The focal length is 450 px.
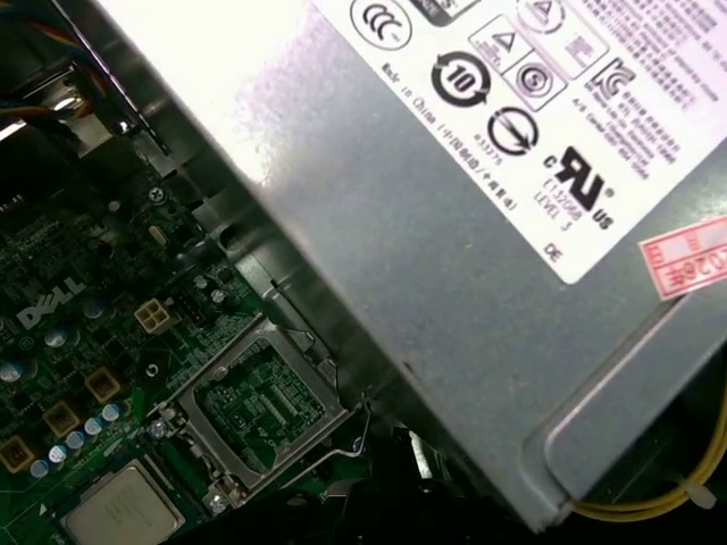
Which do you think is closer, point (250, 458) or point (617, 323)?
point (617, 323)

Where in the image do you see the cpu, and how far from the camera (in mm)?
(119,513), 160 mm

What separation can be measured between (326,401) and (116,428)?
80 millimetres

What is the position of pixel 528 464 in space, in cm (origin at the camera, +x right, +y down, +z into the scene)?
(1.6, 1.9, 4.5)

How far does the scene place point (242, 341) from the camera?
0.180 metres

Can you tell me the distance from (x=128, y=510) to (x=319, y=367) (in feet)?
0.279

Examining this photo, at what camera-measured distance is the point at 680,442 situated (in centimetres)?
19.6

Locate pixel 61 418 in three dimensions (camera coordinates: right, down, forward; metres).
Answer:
(-0.110, 0.051, 0.162)

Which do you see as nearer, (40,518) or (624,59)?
(624,59)

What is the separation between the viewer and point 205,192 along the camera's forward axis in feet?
0.633

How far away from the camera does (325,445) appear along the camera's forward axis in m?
0.176

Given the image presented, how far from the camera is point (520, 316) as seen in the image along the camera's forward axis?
0.047 metres

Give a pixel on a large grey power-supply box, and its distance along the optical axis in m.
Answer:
(454, 227), 0.047 m

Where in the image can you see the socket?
(256,403)

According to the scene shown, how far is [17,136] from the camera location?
145 mm

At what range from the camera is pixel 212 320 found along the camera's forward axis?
180mm

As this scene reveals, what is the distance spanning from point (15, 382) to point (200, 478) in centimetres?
7.9

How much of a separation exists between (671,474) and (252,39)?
233 mm

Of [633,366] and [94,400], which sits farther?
[94,400]

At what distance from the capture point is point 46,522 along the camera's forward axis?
0.161 m
